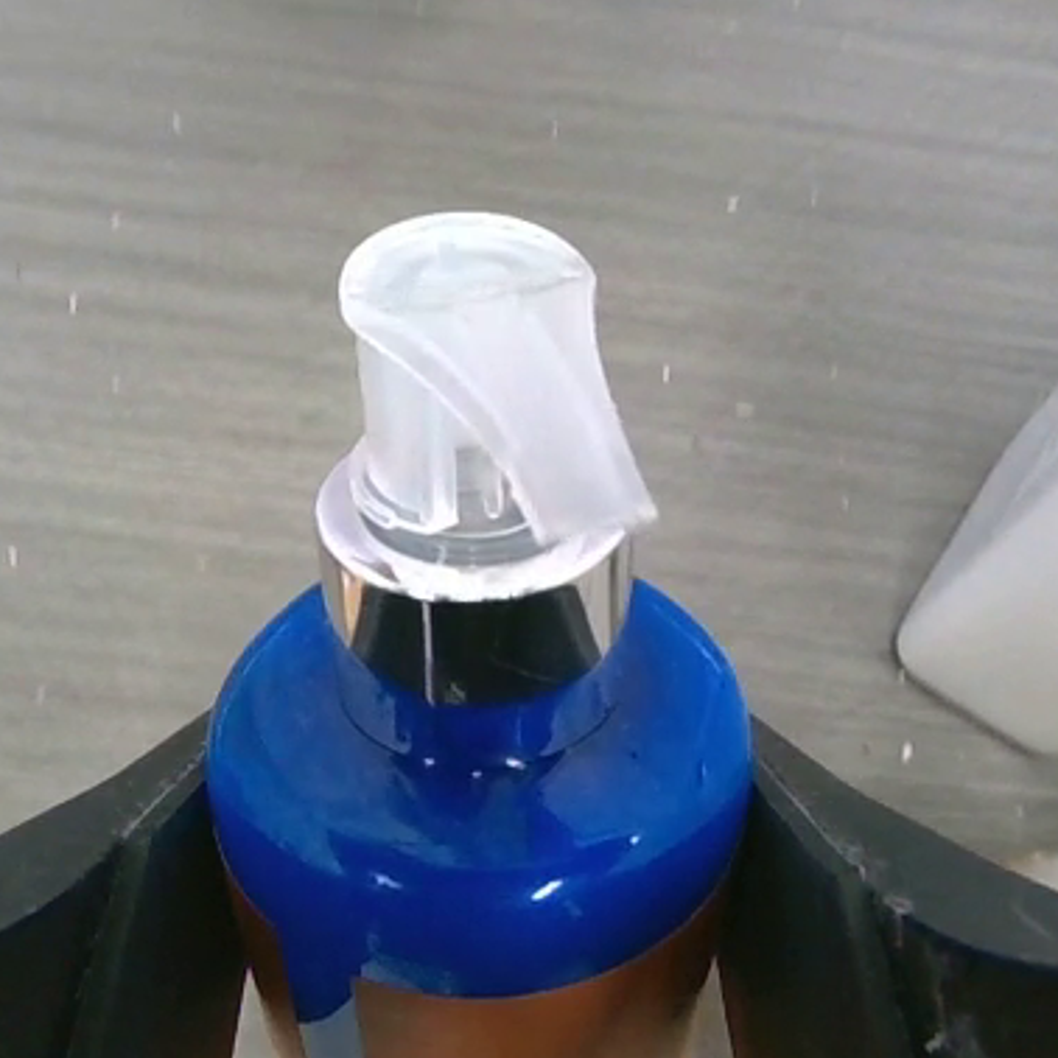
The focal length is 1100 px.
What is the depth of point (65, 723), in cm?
24.1
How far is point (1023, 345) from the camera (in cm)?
28.0
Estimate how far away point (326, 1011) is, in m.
0.103
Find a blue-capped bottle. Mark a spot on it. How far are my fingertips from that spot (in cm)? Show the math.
Where the fingertips would meet: pixel (481, 723), depth ≈ 14.9 cm
Blue-capped bottle: pixel (477, 748), depth ≈ 9.5 cm
Forward = object depth − fingertip depth = 9.5 − 14.9 = -5.4 cm
Right of the fingertips ≈ 0.0 cm
Down from the fingertips ≈ -0.4 cm
Total distance = √(forward² + right² + down²) = √((-5.4)² + 0.0² + (-0.4)²) = 5.4 cm
